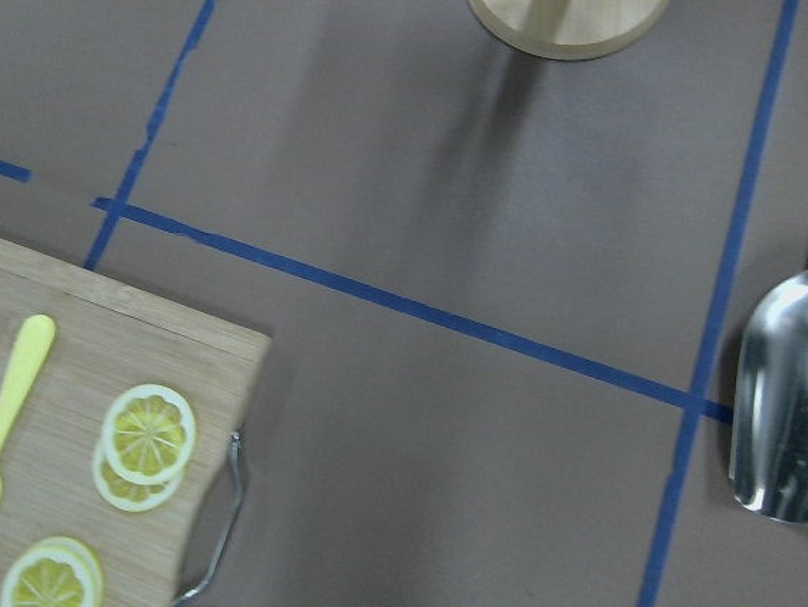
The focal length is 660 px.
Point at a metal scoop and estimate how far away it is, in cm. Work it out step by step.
Pixel: (775, 459)
Opposite edges: (775, 288), (775, 518)
Span in the image = 518 - 288 = 230 px
Real span ≈ 12.9 cm
Depth = focal length × real span / span in the image = 660 × 12.9 / 230 = 37.0 cm
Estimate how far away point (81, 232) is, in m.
0.467
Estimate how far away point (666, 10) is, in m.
0.469
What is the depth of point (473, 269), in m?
0.436
